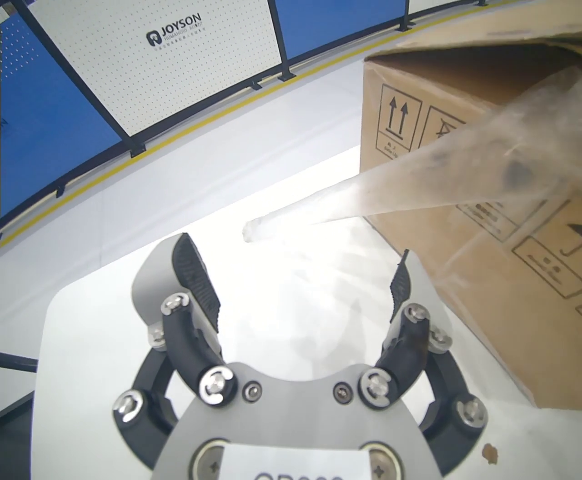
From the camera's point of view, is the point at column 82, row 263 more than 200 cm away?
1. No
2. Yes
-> 1
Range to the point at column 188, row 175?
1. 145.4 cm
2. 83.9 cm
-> 1
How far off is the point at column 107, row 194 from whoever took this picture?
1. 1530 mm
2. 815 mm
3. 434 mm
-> 1
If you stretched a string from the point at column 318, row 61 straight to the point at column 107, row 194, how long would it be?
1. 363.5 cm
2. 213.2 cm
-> 2
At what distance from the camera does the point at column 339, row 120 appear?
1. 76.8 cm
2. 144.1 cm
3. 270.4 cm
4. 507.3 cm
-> 2
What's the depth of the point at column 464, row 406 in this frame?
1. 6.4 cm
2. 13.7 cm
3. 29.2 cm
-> 1
